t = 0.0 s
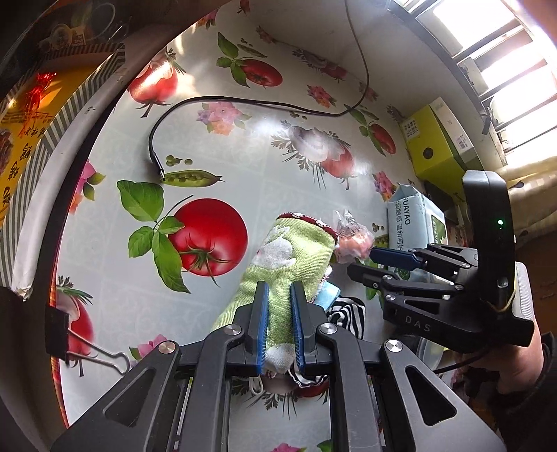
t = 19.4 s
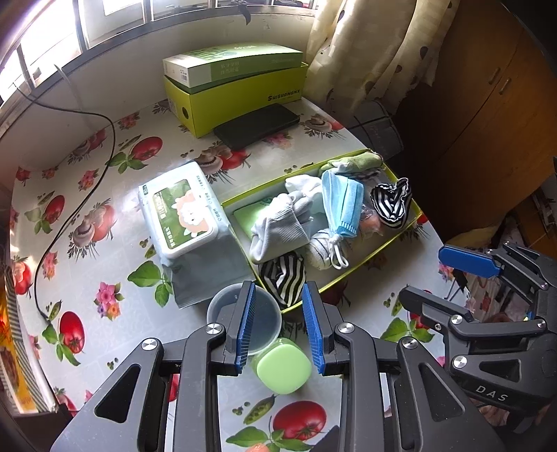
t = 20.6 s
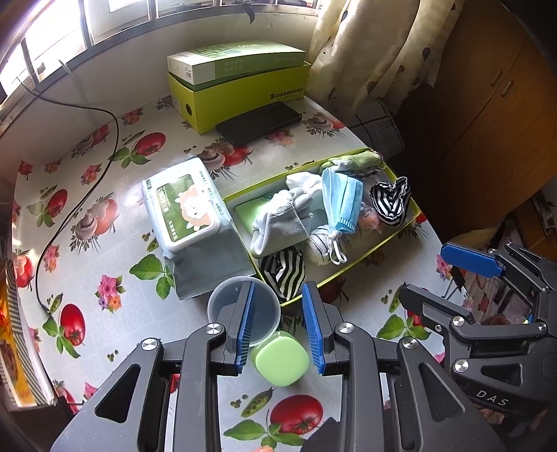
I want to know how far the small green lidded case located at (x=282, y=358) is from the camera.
18.0 cm or so.
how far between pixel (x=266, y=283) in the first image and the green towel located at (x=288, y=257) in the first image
Somewhere around 2.6 cm.
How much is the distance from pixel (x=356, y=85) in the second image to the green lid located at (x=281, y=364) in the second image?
I'd say 60.1 cm.
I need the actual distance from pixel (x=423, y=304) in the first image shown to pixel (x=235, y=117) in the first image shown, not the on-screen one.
The distance is about 25.2 cm.
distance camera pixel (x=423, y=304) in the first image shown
Maybe 11.4 cm.
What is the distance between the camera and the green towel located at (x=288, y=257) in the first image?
Looks like 13.8 cm.
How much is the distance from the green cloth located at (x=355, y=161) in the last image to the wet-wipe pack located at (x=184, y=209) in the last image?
~24.8 cm
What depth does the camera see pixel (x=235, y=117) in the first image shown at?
Estimated at 21.4 cm.
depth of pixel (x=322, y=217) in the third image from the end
Approximately 22.9 cm.
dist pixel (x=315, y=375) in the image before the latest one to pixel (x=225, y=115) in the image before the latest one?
Close to 44.6 cm.
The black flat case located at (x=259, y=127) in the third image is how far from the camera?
About 36.9 cm from the camera.
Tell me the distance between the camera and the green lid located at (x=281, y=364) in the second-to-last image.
Maybe 17.3 cm.
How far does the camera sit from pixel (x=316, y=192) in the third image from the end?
Around 23.4 cm.
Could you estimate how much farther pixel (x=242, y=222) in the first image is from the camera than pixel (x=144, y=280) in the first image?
4.6 cm.
